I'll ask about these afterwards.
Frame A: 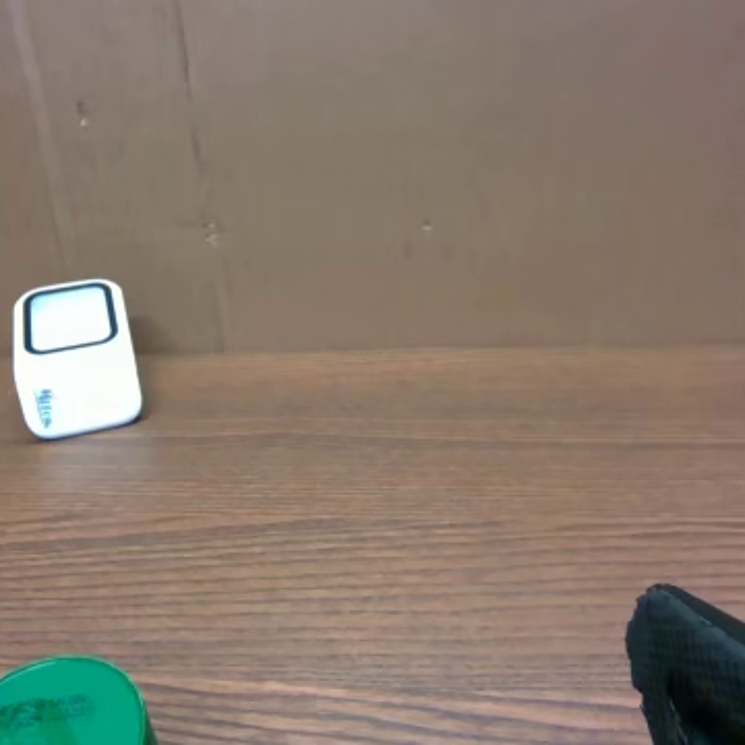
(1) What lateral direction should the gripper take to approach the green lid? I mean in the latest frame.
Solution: Left.
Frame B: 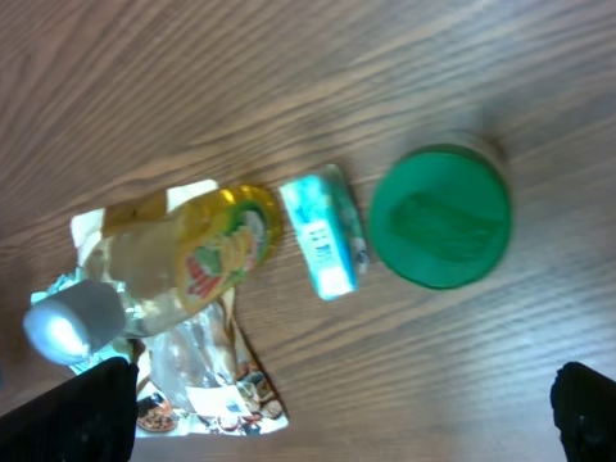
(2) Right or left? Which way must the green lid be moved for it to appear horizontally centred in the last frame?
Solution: Left.
